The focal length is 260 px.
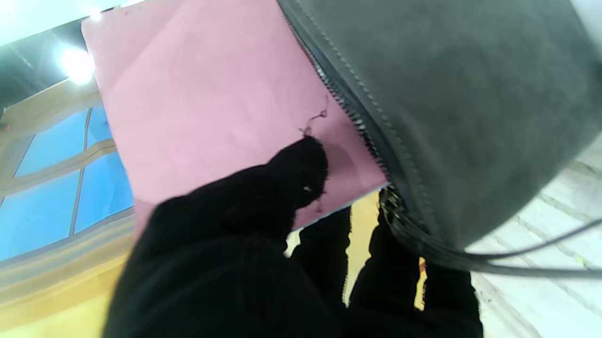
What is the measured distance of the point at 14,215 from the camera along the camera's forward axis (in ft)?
2.052

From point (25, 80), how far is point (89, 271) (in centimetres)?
336.5

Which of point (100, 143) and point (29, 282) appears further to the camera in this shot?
point (100, 143)

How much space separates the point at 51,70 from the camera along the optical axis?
118.12 inches

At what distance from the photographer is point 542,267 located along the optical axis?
25.4 cm

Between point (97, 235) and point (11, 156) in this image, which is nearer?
point (97, 235)

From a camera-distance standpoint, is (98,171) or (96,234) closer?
(96,234)

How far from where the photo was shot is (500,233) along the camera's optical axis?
0.288 meters

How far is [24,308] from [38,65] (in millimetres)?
3678

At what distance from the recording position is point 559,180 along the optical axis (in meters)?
0.202

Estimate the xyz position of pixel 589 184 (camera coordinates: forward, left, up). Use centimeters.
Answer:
(18.3, -21.2, -1.0)

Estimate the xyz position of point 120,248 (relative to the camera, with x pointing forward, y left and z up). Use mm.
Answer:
(536, 377, -162)

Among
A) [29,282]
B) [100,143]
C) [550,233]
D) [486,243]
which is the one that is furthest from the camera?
[100,143]

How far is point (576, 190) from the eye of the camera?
19.3 centimetres

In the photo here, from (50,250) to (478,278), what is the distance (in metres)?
0.828

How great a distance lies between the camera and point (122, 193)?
62.2 centimetres

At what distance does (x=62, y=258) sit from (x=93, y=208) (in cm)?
12.1

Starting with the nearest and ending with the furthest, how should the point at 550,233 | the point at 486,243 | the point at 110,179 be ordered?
1. the point at 550,233
2. the point at 486,243
3. the point at 110,179

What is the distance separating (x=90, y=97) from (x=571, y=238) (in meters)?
1.229

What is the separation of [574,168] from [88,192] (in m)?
0.864

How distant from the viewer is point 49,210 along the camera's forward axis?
621 mm

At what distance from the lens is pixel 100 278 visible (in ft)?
1.656

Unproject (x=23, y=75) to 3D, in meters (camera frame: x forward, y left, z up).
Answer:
(2.574, 2.836, 0.982)
